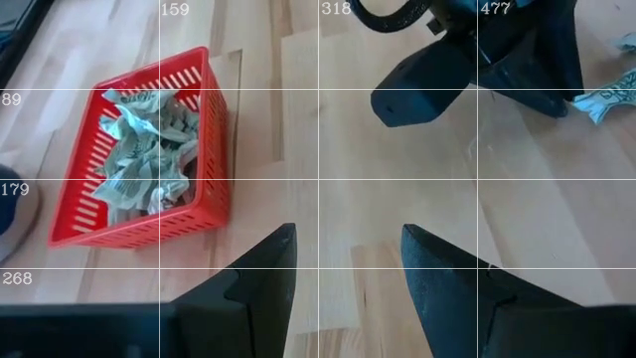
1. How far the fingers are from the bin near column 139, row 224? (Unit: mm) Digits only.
146
